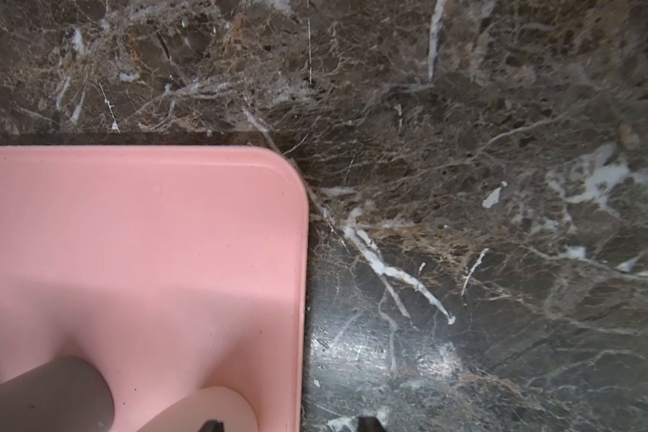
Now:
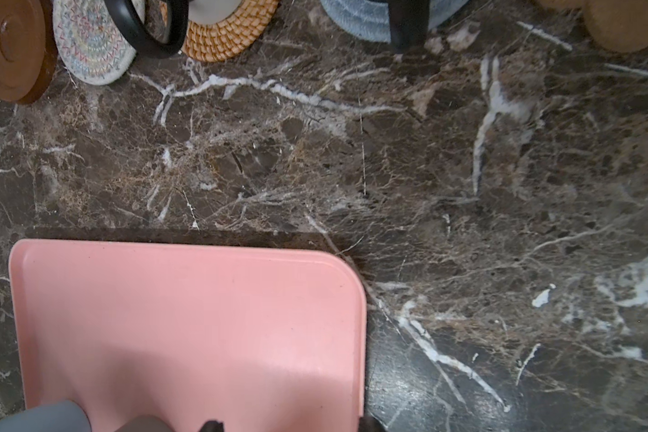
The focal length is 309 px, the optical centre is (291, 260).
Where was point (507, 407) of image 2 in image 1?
[452, 319]
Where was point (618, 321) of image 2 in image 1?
[566, 219]
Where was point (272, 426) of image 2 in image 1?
[207, 357]
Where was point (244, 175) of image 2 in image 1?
[172, 61]
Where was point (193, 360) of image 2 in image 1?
[118, 289]
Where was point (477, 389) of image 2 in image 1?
[423, 302]
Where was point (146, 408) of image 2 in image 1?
[63, 347]
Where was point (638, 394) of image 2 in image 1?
[578, 296]
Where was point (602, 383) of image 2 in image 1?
[545, 287]
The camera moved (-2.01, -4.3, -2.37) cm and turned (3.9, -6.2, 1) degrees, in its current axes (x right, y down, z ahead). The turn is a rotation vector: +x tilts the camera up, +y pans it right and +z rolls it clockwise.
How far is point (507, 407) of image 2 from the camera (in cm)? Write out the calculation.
In image 1: (452, 319)
Lens distortion: small, but non-square pixels can throw off triangulation
Depth ≈ 19.0 cm
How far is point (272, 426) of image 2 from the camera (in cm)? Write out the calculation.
In image 1: (207, 357)
Lens distortion: small, but non-square pixels can throw off triangulation
Depth ≈ 25.0 cm
